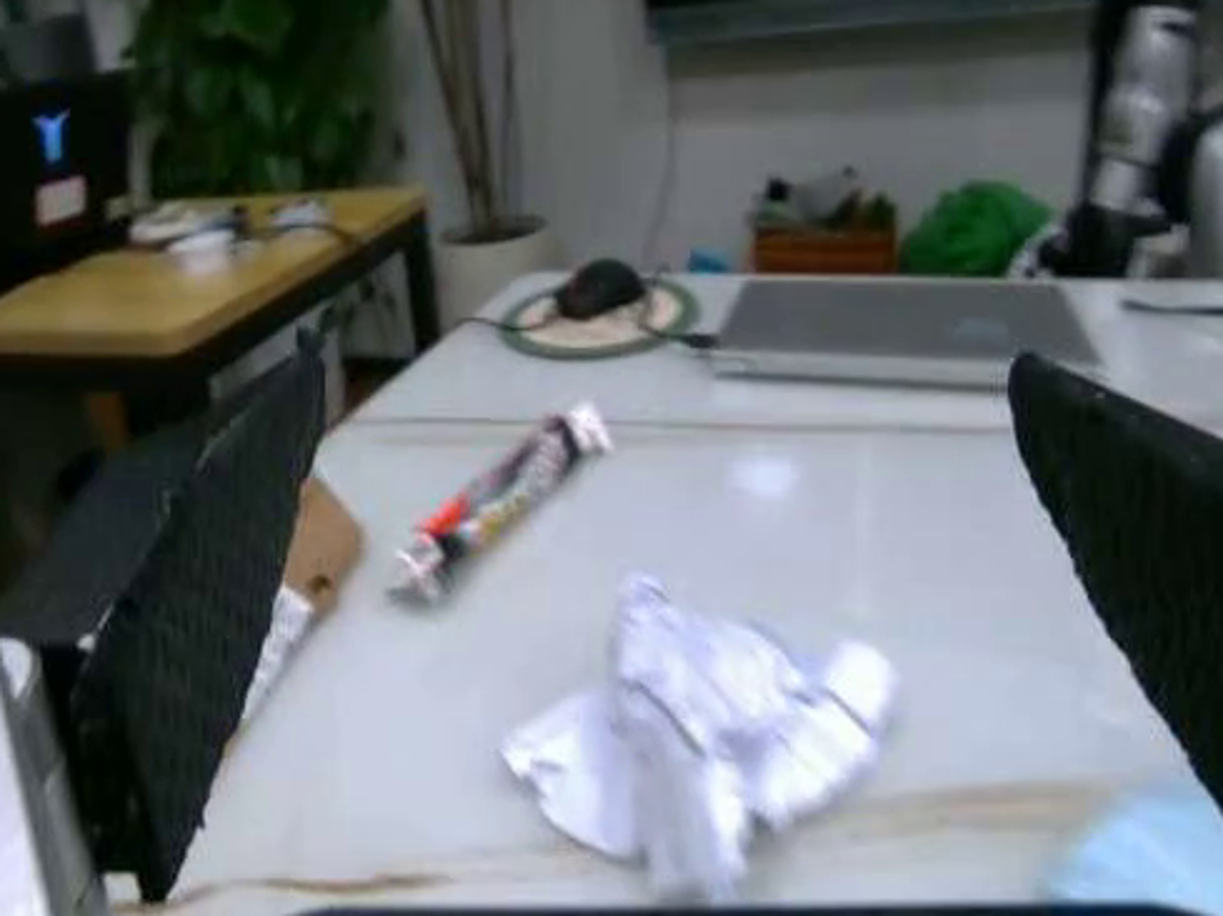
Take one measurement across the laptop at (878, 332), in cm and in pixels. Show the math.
Physical size ≈ 29.8 cm
Edges: (724, 330), (1086, 335)
Size in the image = sqrt((1086 - 724)^2 + (335 - 330)^2) = 362 px
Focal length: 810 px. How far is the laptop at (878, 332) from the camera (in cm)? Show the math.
Distance from the camera = focal length * physical size / size in the image = 810 * 29.8 / 362 = 66.7 cm
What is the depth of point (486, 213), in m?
2.636
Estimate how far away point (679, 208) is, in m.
2.632
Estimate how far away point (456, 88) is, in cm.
248.6
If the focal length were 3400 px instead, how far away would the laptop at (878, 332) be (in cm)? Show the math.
Distance from the camera = focal length * physical size / size in the image = 3400 * 29.8 / 362 = 279.9 cm
